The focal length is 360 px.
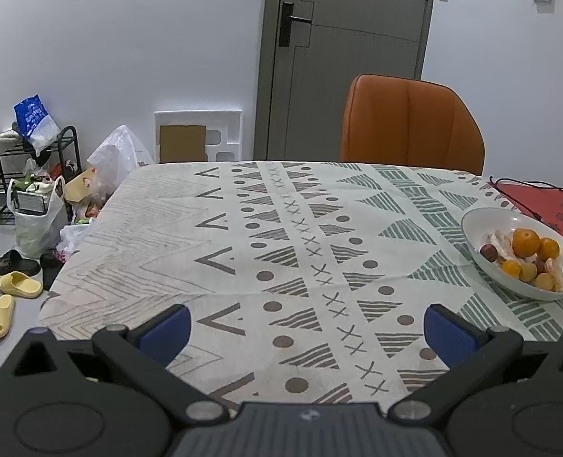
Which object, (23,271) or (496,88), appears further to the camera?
(23,271)

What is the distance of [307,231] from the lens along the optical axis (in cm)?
43.1

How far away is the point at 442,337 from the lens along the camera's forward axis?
115mm

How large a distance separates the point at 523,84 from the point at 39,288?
2027 millimetres

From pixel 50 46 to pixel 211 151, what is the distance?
3.477ft

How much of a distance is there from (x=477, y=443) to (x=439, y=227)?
465mm

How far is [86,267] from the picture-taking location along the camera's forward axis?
0.34 metres

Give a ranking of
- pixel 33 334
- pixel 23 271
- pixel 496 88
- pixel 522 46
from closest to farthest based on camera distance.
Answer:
pixel 33 334, pixel 522 46, pixel 496 88, pixel 23 271

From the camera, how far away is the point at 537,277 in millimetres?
347

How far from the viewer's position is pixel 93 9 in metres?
1.29

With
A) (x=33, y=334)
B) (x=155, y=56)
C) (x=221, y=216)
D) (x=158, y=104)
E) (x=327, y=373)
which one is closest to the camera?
(x=33, y=334)

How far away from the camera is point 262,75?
1600 millimetres

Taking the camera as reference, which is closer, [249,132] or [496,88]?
[496,88]

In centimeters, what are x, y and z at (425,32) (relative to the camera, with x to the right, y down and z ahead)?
(74.2, -103.8, 154.5)

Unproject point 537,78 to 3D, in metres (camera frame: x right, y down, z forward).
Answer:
(0.856, -0.514, 0.891)

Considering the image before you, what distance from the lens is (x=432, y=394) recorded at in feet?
0.20

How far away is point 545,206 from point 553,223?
0.08 meters

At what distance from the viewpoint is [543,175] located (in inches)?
36.65

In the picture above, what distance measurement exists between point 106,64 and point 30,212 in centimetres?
79.0

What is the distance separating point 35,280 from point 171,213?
48.94 inches

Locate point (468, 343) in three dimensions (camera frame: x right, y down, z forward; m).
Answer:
(0.058, 0.037, 0.095)

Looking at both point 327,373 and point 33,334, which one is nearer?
point 33,334

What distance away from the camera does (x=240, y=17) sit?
143.8cm
